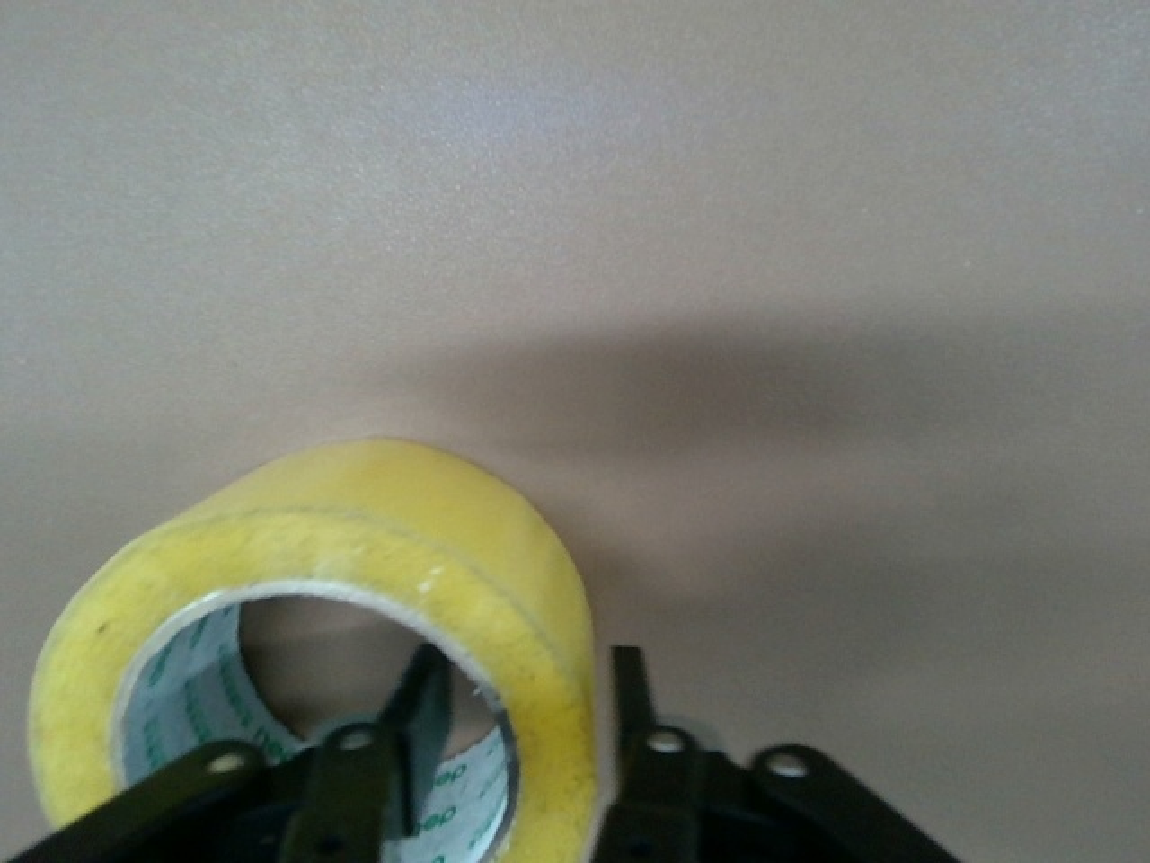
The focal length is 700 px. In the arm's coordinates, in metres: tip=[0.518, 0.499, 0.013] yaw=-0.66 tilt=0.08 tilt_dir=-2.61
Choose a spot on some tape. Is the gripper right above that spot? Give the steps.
Tape: at (398, 529)
Spot straight below the gripper: (533, 687)
Gap right in the image ≈ -0.020 m
Gap up in the image ≈ 0.049 m
Image right, in the arm's axes = (cos(yaw), sin(yaw)) = (cos(-0.66), sin(-0.66)) = (0.790, -0.613)
Image up, in the arm's axes = (-sin(yaw), cos(yaw)) = (0.613, 0.790)
Move = gap right × image right + gap up × image up = -0.020 × (0.790, -0.613) + 0.049 × (0.613, 0.790) = (0.014, 0.051) m
New position = tip + move = (0.518, 0.499) + (0.014, 0.051) = (0.532, 0.550) m
Length of the move = √(0.014² + 0.051²) = 0.053 m
Lined up (within 0.02 m)? 0.053 ≥ 0.02, so no
